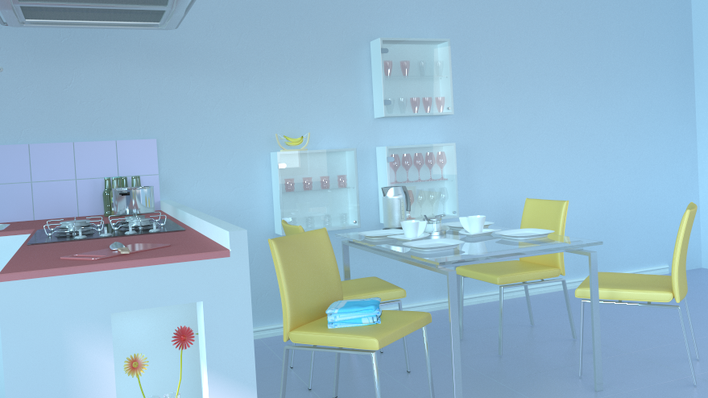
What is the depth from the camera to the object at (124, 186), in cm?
347.2
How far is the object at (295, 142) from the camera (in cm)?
394.2
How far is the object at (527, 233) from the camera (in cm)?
310.6
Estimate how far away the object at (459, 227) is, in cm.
355.9
